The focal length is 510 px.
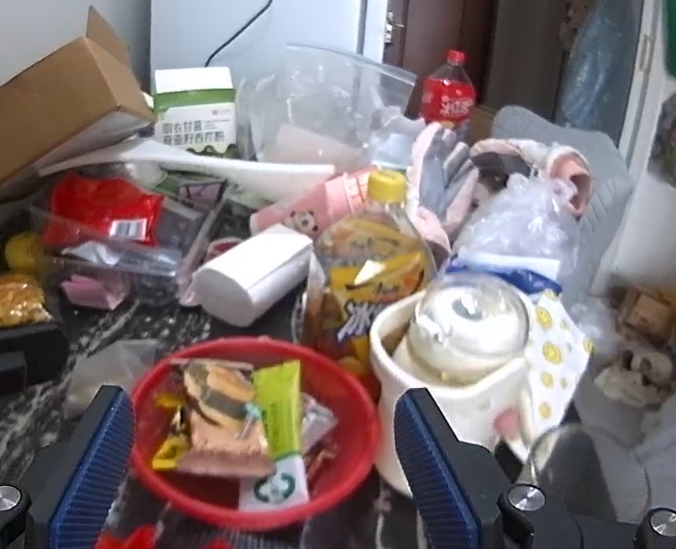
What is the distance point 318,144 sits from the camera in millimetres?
689

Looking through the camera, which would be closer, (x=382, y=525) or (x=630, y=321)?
(x=382, y=525)

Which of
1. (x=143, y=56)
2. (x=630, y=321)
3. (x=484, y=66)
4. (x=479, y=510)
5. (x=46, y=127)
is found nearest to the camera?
(x=479, y=510)

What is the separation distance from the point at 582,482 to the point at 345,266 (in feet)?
0.753

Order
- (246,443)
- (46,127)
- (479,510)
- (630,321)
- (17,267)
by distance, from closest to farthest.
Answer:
1. (479,510)
2. (246,443)
3. (46,127)
4. (17,267)
5. (630,321)

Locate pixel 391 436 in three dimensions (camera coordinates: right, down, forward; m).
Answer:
(0.039, 0.114, 0.348)

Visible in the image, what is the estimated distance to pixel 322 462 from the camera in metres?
0.371

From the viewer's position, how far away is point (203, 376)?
0.362 m

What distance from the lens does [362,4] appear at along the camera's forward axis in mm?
953

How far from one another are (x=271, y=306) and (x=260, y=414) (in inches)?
7.37

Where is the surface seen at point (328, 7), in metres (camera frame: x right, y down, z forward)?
(-0.006, -0.543, 0.948)

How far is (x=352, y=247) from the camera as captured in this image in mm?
388

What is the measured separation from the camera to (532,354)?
1.465 ft

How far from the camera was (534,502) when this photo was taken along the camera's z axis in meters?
0.080

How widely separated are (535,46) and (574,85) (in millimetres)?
1287

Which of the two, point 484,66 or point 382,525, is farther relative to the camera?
point 484,66

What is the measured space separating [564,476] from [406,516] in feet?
0.414

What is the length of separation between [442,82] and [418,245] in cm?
56.8

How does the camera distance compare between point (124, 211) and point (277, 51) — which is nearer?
point (124, 211)

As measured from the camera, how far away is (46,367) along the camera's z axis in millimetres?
136

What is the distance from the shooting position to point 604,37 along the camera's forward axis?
1.777m

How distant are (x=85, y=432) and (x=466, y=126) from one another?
918 millimetres

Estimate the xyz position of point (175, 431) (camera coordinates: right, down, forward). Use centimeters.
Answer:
(-11.3, 11.3, 34.1)
